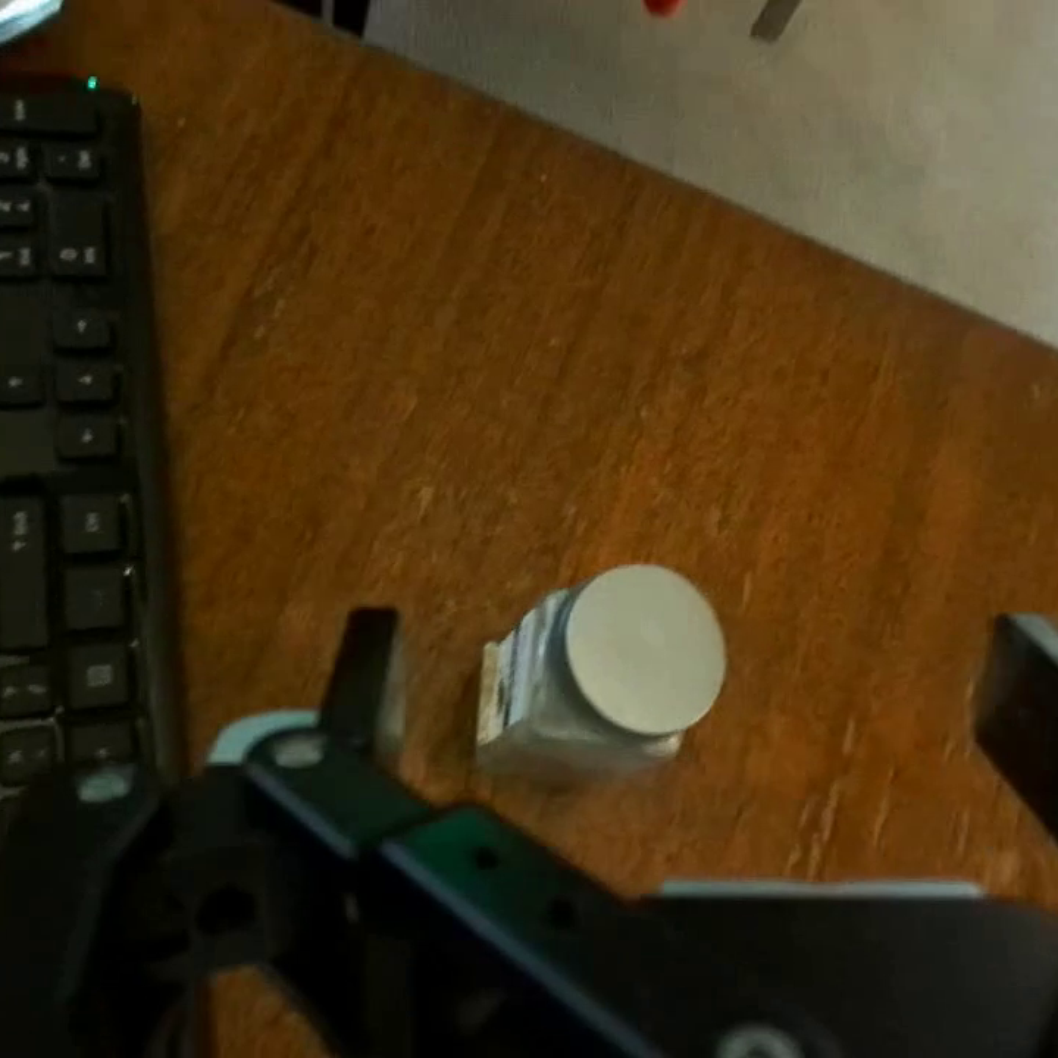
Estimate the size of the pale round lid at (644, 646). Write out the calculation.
True span ≈ 4.2 cm
Opposite edges: (607, 571), (685, 728)
Span in the image = √((685 − 607)² + (728 − 571)²) = 175 px
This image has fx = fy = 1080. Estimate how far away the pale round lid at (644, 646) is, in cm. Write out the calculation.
Depth = focal length × true span ÷ span in the image = 1080 × 4.2 ÷ 175 = 25.9 cm
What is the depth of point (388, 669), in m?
0.138
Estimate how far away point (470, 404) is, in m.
0.392
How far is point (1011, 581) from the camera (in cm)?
41.5
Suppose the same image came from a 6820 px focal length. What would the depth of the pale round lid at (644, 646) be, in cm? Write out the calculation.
Depth = focal length × true span ÷ span in the image = 6820 × 4.2 ÷ 175 = 163.7 cm
